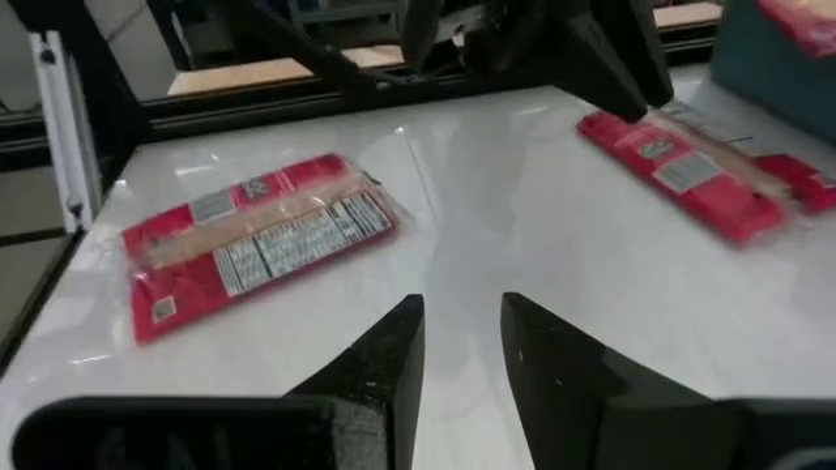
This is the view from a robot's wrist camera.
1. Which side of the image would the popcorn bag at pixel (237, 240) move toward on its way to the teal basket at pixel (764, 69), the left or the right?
Right.
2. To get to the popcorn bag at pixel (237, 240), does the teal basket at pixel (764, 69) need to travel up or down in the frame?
Down.
